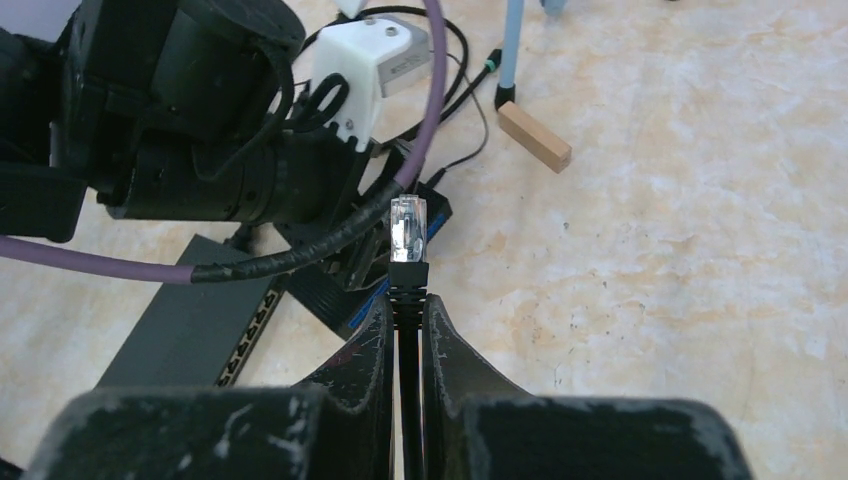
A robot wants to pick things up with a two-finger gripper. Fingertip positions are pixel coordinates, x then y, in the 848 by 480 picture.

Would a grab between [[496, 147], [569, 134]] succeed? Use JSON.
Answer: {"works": true}

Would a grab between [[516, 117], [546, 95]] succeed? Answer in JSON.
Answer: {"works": false, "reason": "finger_hits_object"}

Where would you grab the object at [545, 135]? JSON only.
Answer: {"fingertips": [[516, 158], [551, 126]]}

